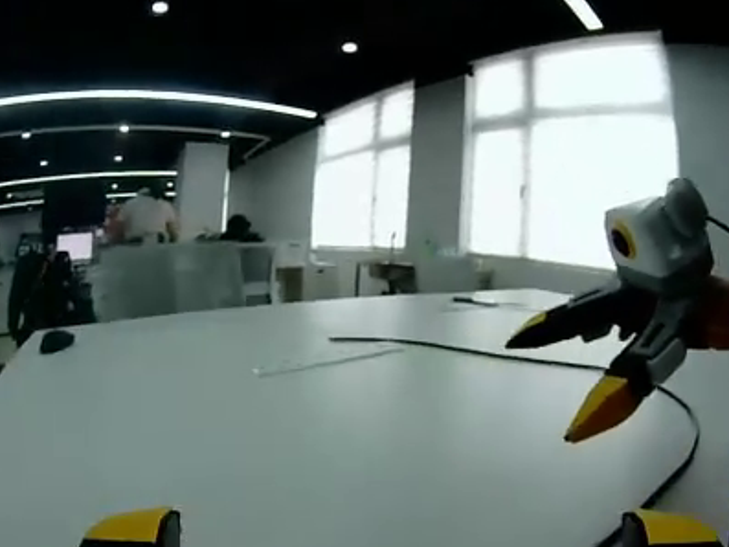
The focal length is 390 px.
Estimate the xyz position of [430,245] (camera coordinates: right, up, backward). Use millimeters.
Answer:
(598, 267, -3528)

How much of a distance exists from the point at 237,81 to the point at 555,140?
11.882 ft

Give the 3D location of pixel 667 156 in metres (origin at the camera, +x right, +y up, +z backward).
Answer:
(1.932, 0.885, -1.918)

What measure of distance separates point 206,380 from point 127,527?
1.527 ft

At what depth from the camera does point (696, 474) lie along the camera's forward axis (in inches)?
9.41

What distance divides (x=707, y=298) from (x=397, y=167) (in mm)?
3899

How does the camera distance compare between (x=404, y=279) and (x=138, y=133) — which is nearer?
(x=404, y=279)

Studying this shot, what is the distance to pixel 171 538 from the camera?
7.6 centimetres

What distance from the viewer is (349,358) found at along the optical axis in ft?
2.055

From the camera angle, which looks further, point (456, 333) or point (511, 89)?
point (511, 89)

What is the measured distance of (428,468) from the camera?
30.0 centimetres

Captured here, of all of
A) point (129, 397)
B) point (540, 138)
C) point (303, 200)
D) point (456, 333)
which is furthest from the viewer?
point (303, 200)

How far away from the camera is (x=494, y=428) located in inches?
14.80

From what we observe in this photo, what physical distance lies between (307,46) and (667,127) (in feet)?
10.816

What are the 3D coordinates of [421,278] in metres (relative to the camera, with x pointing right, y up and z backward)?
(0.494, -0.036, -3.376)

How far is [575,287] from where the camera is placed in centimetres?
248.9

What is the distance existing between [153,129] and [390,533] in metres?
6.297

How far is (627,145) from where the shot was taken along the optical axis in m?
2.148

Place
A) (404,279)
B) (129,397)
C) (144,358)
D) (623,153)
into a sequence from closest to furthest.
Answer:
(129,397) < (144,358) < (623,153) < (404,279)

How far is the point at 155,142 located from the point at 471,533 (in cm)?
720.1

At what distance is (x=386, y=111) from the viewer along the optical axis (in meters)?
4.094

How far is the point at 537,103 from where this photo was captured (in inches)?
106.53

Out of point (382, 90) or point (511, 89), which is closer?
point (511, 89)
